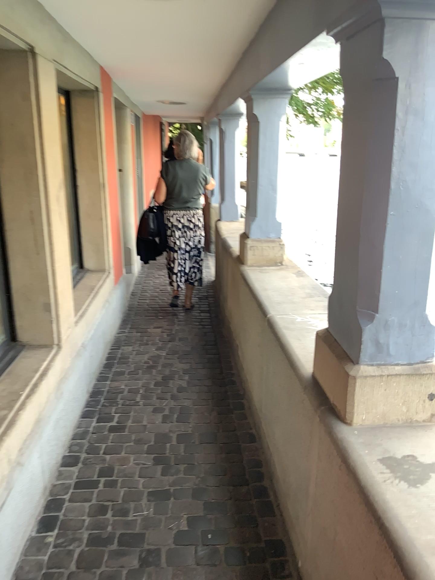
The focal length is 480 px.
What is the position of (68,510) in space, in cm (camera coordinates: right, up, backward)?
(-62, -94, -202)

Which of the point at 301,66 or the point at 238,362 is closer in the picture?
the point at 301,66

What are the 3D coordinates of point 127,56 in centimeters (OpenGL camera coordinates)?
(-61, 156, -331)

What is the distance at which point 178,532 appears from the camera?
1907 millimetres

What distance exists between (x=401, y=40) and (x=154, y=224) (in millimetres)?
3378

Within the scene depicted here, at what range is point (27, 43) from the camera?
6.81 ft

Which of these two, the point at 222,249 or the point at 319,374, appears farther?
the point at 222,249

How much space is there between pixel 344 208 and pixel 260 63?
1408 millimetres

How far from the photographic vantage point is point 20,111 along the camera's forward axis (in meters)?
2.13

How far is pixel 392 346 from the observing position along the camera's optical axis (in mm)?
1357

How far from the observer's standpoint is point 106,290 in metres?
3.99

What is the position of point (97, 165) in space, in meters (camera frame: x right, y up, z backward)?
(-0.94, 0.94, -3.83)

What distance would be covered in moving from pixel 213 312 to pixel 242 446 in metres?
2.10

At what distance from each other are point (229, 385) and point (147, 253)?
5.95 feet

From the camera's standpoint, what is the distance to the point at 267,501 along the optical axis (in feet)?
6.84

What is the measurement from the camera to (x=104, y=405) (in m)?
2.85

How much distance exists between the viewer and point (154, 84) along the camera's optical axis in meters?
4.41

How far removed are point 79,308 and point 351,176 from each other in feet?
7.59

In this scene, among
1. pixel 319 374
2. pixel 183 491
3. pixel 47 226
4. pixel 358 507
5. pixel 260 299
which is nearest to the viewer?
pixel 358 507

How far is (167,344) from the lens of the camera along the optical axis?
12.4 ft

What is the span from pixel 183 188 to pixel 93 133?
92cm

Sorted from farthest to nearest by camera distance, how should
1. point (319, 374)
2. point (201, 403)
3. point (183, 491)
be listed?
point (201, 403)
point (183, 491)
point (319, 374)

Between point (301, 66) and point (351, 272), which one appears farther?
point (301, 66)
